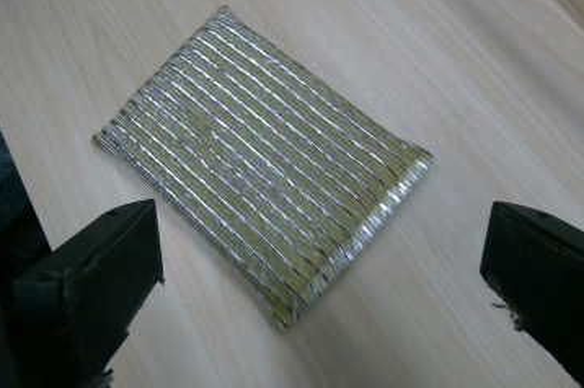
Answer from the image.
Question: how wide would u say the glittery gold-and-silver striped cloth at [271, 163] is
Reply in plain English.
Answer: The glittery gold-and-silver striped cloth at [271, 163] is roughly 85 millimetres across.

